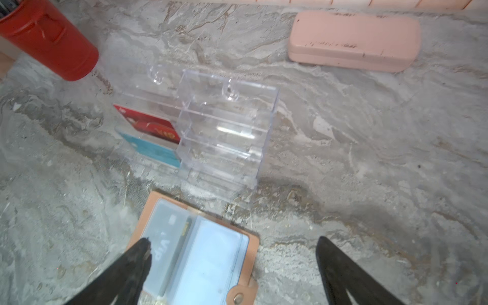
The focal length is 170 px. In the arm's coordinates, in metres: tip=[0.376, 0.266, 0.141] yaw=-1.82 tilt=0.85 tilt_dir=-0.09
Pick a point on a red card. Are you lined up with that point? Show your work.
Red card: at (148, 124)
Spot straight below the gripper: (252, 233)
Offset right in the picture ≈ -0.126 m
Offset up in the picture ≈ 0.121 m
Picture right, in the arm's axes = (cos(yaw), sin(yaw)) = (cos(-1.82), sin(-1.82)) = (-0.247, -0.969)
Picture up, in the arm's axes = (-sin(yaw), cos(yaw)) = (0.969, -0.247)
Move = offset right × picture right + offset up × picture up = -0.126 × (-0.247, -0.969) + 0.121 × (0.969, -0.247) = (0.148, 0.092) m
Target = tip + move = (0.376, 0.266) + (0.148, 0.092) = (0.524, 0.358) m
Distance to move = √(0.148² + 0.092²) = 0.174 m
Lined up (within 0.02 m)? 0.174 ≥ 0.02, so no
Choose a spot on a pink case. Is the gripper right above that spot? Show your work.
Pink case: at (348, 40)
Spot straight below the gripper: (252, 233)
Offset right in the picture ≈ 0.147 m
Offset up in the picture ≈ 0.238 m
Picture right, in the arm's axes = (cos(yaw), sin(yaw)) = (cos(-1.82), sin(-1.82)) = (-0.247, -0.969)
Picture up, in the arm's axes = (-sin(yaw), cos(yaw)) = (0.969, -0.247)
Move = offset right × picture right + offset up × picture up = 0.147 × (-0.247, -0.969) + 0.238 × (0.969, -0.247) = (0.194, -0.201) m
Target = tip + move = (0.376, 0.266) + (0.194, -0.201) = (0.570, 0.065) m
Distance to move = √(0.194² + (-0.201)²) = 0.279 m
Lined up (within 0.02 m)? 0.279 ≥ 0.02, so no
